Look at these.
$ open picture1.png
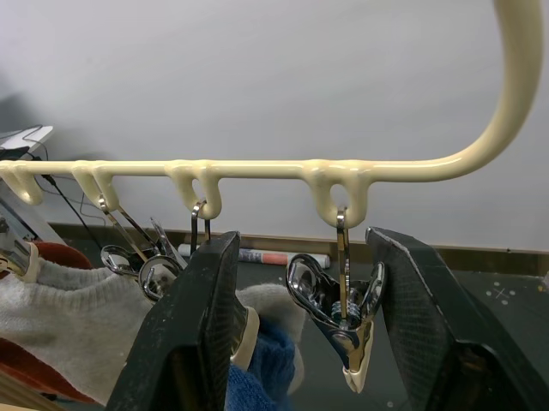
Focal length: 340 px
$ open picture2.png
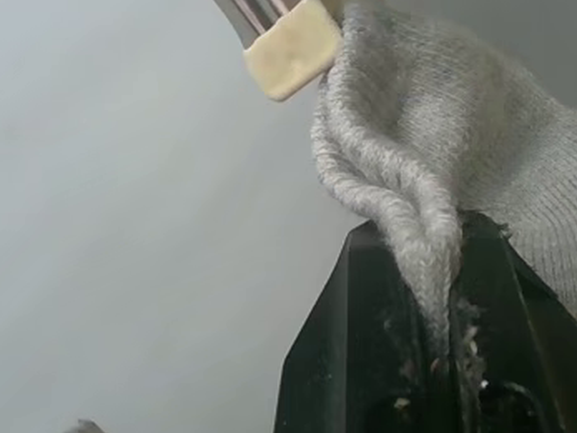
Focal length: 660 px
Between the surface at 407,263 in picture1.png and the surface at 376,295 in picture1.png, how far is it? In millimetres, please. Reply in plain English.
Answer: Close to 19 mm.
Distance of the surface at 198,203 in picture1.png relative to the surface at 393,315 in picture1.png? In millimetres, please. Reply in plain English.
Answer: About 91 mm, straight-line.
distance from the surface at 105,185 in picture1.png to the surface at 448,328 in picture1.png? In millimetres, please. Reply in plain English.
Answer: That's roughly 146 mm.
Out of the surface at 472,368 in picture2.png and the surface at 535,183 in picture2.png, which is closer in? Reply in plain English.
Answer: I'd say the surface at 472,368 in picture2.png.
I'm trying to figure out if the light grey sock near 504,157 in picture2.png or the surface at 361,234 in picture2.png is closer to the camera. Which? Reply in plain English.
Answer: the surface at 361,234 in picture2.png
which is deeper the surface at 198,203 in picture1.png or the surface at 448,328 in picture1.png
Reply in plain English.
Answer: The surface at 198,203 in picture1.png lies farther out.
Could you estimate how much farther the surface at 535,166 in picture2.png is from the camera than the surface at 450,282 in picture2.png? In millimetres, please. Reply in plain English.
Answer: By about 35 mm.
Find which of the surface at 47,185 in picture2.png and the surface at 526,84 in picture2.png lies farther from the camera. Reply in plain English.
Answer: That's the surface at 47,185 in picture2.png.
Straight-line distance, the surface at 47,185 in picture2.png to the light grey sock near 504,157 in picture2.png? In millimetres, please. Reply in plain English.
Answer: I'd say 771 mm.
